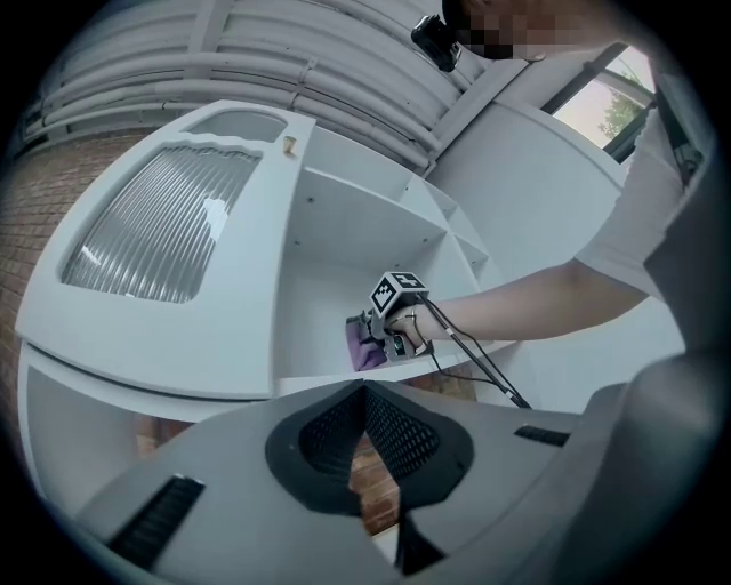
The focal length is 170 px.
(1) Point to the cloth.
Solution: (366, 346)
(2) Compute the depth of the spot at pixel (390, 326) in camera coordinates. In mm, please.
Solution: 309
